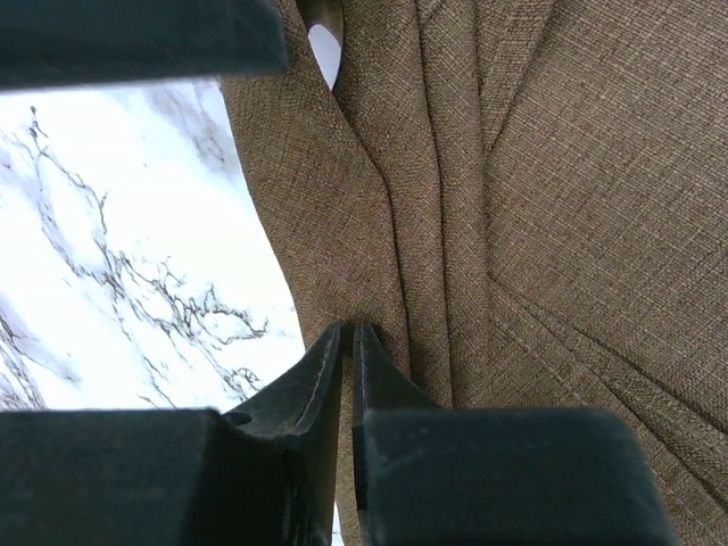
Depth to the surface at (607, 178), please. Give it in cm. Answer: ~12.8 cm
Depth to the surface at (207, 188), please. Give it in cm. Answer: ~17.7 cm
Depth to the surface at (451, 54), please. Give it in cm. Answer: ~12.5 cm
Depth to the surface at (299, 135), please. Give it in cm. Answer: ~13.4 cm
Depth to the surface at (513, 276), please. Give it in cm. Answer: ~14.3 cm
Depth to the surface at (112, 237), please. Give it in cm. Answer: ~20.1 cm
